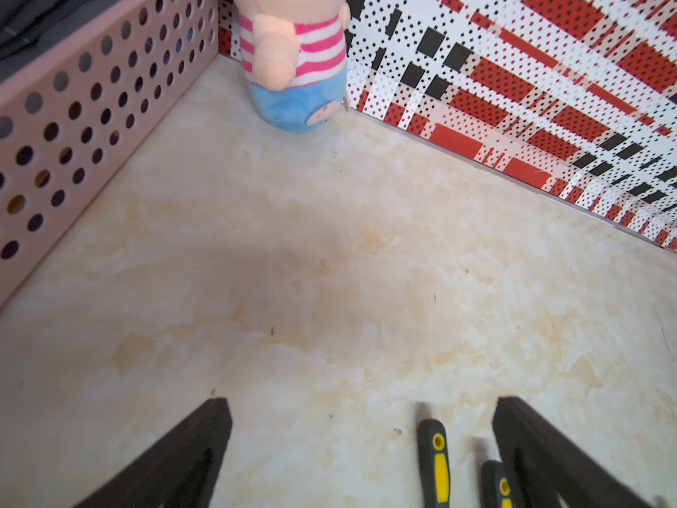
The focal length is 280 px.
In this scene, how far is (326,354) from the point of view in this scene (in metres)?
0.187

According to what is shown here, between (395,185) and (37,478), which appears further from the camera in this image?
(395,185)

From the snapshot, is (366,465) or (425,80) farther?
(425,80)

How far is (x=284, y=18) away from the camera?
0.578 ft

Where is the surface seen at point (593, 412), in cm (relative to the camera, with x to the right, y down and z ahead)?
(22.5, 13.1, 23.5)

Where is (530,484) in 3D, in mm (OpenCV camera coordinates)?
(54, 60, 76)

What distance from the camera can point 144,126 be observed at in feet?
0.648

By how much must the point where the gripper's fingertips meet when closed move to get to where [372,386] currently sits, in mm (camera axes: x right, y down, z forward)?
(16, 32, 92)

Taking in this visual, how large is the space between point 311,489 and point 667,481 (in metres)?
0.320

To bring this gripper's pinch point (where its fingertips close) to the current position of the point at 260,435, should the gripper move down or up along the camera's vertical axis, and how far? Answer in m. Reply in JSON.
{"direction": "down", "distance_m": 0.043}

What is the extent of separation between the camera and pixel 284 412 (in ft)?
0.546

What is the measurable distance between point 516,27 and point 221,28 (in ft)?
0.866

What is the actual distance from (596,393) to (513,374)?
0.100 metres

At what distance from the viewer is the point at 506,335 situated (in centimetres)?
23.9

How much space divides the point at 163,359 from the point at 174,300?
0.030 meters

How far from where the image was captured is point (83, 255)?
167 mm

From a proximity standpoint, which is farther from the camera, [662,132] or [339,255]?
[662,132]

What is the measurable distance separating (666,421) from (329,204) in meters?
0.384

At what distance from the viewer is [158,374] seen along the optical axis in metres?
0.156

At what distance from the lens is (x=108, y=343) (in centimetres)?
15.5

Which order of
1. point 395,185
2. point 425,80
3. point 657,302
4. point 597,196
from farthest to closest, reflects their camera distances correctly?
1. point 597,196
2. point 657,302
3. point 425,80
4. point 395,185

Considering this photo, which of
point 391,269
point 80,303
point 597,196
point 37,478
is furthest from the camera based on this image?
point 597,196

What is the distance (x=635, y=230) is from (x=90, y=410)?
688 mm

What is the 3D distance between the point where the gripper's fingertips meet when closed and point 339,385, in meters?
0.090

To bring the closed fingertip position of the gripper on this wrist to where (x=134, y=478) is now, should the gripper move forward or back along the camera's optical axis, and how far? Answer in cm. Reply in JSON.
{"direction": "back", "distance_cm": 2.9}

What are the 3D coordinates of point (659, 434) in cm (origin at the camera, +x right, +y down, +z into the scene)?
(30.5, 16.1, 25.0)

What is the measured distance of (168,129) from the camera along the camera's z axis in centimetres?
21.4
